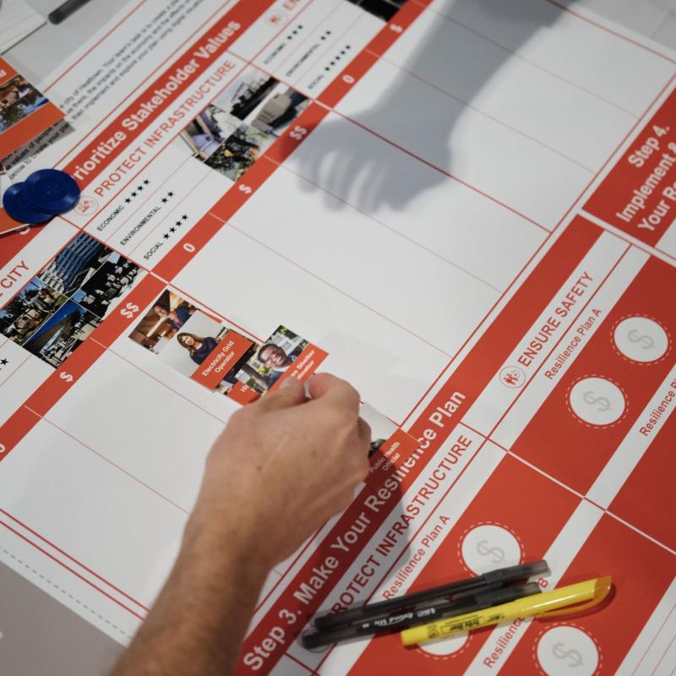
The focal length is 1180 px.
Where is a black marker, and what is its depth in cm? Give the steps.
Pixel: (417, 616)
Opposite edges: (302, 643), (539, 587)
Size in pixels = sqrt((539 - 302)**2 + (643 - 587)**2) = 244 px
Actual size ~ 14.4 cm
Distance = focal length * actual size / size in pixels = 1180 * 14.4 / 244 = 69.6 cm
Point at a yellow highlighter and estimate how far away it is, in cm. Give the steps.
Pixel: (516, 611)
Opposite edges: (401, 638), (611, 586)
Size in pixels = sqrt((611 - 401)**2 + (638 - 586)**2) = 216 px
Actual size ~ 12.8 cm
Distance = focal length * actual size / size in pixels = 1180 * 12.8 / 216 = 69.9 cm
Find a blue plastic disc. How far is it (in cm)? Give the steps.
Pixel: (51, 191)
Opposite edges: (24, 187), (79, 195)
Size in pixels = sqrt((79 - 24)**2 + (195 - 187)**2) = 56 px
Actual size ~ 3.8 cm
Distance = focal length * actual size / size in pixels = 1180 * 3.8 / 56 = 80.1 cm
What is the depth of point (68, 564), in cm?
71.0
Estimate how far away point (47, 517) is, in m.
0.720
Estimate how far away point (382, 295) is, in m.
0.783
